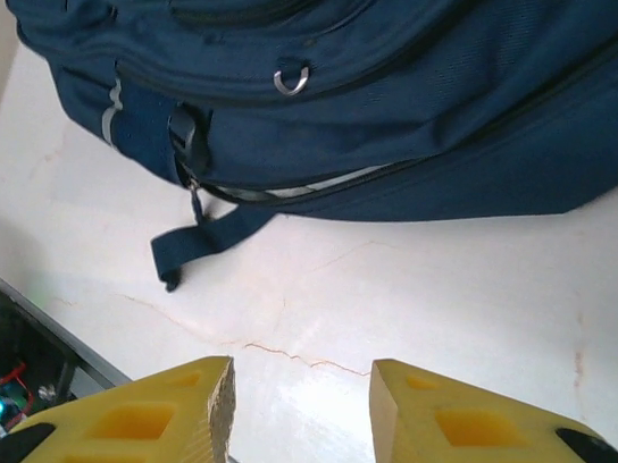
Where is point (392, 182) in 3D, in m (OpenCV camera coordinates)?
(0.036, -0.022, 0.195)

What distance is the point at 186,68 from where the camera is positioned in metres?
0.190

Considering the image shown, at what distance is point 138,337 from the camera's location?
0.328 m

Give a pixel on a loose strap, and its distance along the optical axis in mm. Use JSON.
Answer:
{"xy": [202, 236], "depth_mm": 288}

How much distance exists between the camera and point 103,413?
0.224 feet

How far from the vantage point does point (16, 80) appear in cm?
54.7

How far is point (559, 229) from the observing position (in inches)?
7.40

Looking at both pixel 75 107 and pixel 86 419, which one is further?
pixel 75 107

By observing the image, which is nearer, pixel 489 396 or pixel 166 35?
pixel 489 396

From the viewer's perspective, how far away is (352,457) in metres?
0.221

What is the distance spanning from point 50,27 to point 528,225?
11.98 inches

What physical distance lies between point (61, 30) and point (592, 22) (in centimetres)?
28.4

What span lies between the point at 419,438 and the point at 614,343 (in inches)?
5.82

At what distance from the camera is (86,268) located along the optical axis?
1.254 feet

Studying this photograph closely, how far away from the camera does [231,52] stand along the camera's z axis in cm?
16.9

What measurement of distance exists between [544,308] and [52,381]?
37.4 centimetres

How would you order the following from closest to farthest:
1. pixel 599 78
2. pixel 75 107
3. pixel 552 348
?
pixel 599 78 < pixel 552 348 < pixel 75 107

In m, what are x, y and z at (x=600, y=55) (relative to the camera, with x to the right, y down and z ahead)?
(0.087, -0.053, 0.133)
